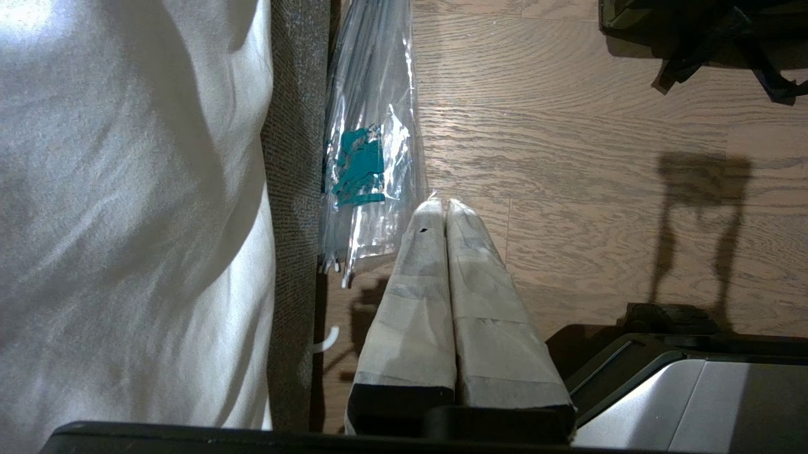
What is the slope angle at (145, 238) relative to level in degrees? 89
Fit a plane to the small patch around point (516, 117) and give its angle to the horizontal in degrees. 0
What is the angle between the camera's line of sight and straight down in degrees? 2
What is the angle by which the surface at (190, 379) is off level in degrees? 79
